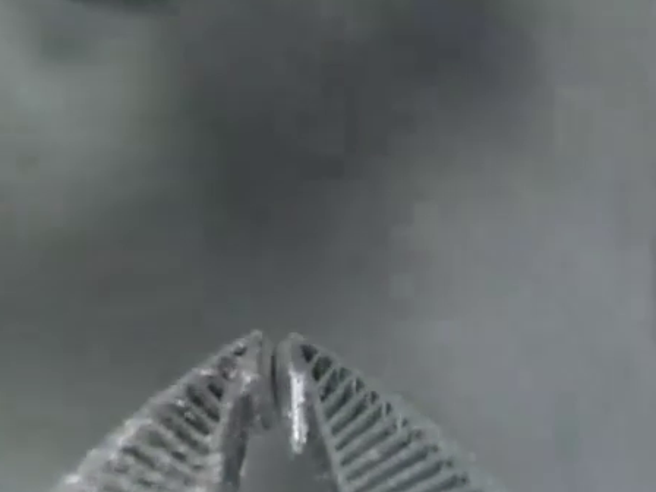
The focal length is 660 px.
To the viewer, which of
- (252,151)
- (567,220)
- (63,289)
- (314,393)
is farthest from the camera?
(567,220)

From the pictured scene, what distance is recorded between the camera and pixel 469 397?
0.549ft

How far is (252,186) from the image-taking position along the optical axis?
16.4 cm

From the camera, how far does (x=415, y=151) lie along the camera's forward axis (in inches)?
7.09

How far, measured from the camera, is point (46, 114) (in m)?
0.154

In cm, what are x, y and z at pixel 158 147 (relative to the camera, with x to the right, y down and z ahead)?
(-4.0, -2.4, 16.0)

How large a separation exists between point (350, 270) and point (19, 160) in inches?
3.16

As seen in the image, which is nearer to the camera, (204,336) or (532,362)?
(204,336)

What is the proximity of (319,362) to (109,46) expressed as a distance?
9.5cm

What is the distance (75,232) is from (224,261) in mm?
34

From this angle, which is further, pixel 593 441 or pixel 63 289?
pixel 593 441

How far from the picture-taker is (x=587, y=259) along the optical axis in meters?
0.188

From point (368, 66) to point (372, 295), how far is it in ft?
0.207

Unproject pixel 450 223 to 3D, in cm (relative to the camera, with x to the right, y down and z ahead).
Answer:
(3.3, -0.6, 17.8)

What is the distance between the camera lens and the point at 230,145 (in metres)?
0.165

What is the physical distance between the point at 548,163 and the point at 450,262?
0.149 feet

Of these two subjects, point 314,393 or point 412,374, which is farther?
point 412,374

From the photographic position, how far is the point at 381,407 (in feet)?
0.356

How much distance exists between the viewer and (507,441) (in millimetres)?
168

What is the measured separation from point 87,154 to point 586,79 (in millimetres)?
146

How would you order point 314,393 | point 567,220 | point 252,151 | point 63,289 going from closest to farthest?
1. point 314,393
2. point 63,289
3. point 252,151
4. point 567,220

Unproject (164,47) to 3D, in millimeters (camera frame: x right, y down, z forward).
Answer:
(-40, -49, 167)

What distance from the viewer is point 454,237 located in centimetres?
17.7
